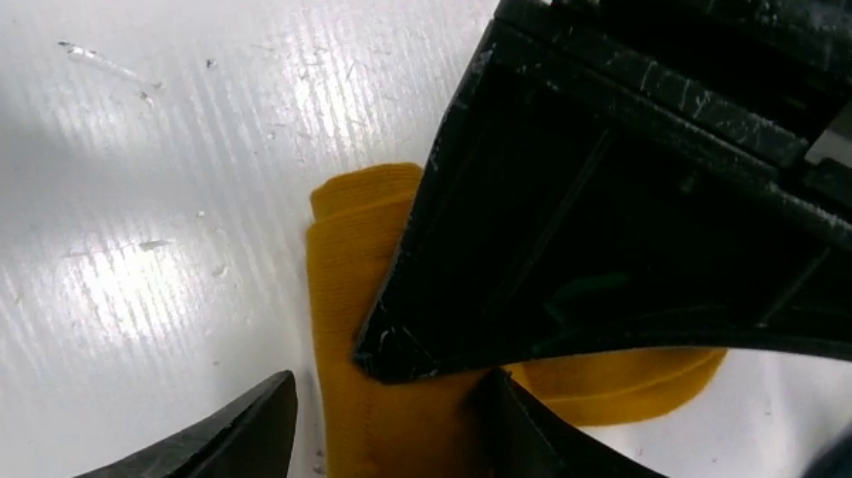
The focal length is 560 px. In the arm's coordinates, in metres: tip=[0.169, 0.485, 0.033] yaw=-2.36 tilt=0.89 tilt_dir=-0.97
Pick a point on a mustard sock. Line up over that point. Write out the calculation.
Mustard sock: at (408, 465)
Going straight down, the gripper lands at: (389, 386)
Gap right in the image ≈ 0.001 m
Gap up in the image ≈ -0.016 m
Image right, in the arm's axes = (cos(yaw), sin(yaw)) = (cos(-2.36), sin(-2.36)) = (-0.710, -0.704)
Image up, in the arm's axes = (-sin(yaw), cos(yaw)) = (0.704, -0.710)
Move = gap right × image right + gap up × image up = 0.001 × (-0.710, -0.704) + (-0.016) × (0.704, -0.710) = (-0.012, 0.011) m
Goal = tip + move = (0.169, 0.485) + (-0.012, 0.011) = (0.157, 0.496) m
Distance to move = √((-0.012)² + 0.011²) = 0.016 m
Already lined up (within 0.02 m)? 0.016 < 0.02, so yes
